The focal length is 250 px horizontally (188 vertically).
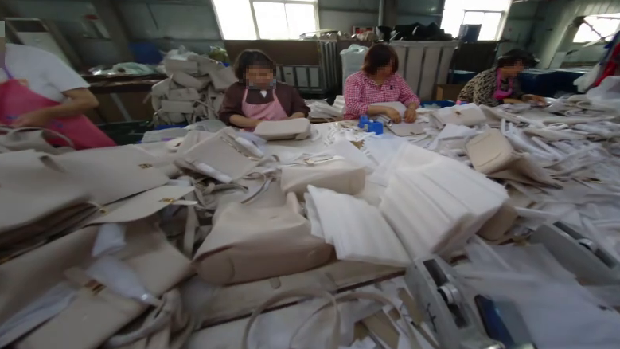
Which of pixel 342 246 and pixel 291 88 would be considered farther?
pixel 291 88

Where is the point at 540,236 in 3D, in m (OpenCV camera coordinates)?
(0.618, 0.226, 0.612)

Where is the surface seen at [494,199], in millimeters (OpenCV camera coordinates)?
(429, 84, 530)

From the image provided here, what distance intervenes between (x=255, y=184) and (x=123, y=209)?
0.406m

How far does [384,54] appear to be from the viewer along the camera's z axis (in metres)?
1.245

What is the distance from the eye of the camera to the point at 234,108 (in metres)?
1.515

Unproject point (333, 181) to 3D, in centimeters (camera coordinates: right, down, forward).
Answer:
(7.6, 2.8, 79.8)

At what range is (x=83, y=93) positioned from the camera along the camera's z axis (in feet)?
4.593

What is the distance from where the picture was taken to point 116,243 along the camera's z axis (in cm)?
57.9

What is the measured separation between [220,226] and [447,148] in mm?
886

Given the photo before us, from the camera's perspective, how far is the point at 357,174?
0.818 metres

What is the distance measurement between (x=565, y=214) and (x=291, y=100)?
4.943ft

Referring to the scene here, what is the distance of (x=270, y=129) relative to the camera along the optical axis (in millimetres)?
1269

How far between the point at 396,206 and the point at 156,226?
1.958ft

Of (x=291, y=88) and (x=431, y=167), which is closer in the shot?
(x=431, y=167)

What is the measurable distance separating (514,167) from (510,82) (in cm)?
171.9

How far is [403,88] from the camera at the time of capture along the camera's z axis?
1532 mm

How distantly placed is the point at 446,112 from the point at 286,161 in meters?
0.915

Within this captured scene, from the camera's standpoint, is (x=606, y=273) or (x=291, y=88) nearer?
(x=606, y=273)

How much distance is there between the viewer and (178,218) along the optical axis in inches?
30.39

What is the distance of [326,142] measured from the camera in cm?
130.3
